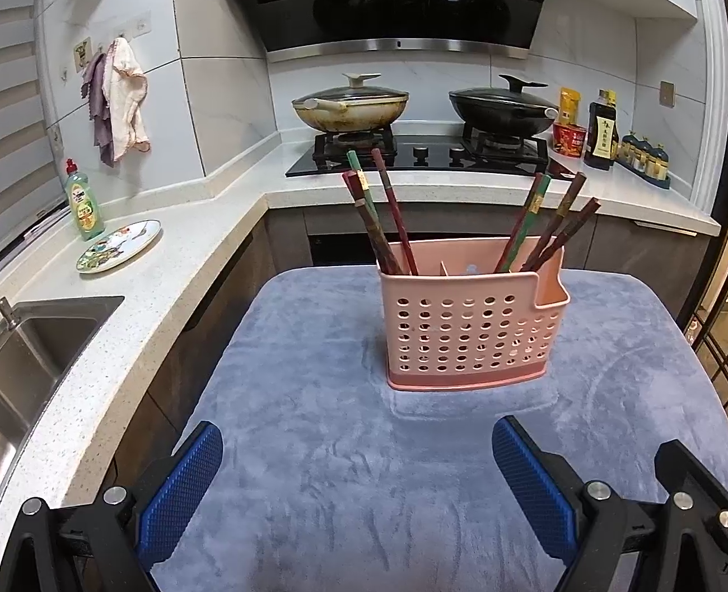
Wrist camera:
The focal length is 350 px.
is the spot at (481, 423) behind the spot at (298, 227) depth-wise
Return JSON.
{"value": false}
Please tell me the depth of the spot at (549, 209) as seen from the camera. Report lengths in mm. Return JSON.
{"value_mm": 700}
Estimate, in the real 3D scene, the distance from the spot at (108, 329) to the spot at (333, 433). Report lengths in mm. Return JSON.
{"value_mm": 335}
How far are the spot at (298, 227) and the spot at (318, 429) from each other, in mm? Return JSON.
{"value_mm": 554}
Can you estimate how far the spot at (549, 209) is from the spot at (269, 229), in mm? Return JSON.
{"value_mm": 657}
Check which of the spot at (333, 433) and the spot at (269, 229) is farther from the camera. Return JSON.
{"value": "spot at (269, 229)"}
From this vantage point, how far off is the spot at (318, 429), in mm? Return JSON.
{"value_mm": 328}
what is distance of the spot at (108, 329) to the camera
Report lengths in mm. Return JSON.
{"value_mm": 373}
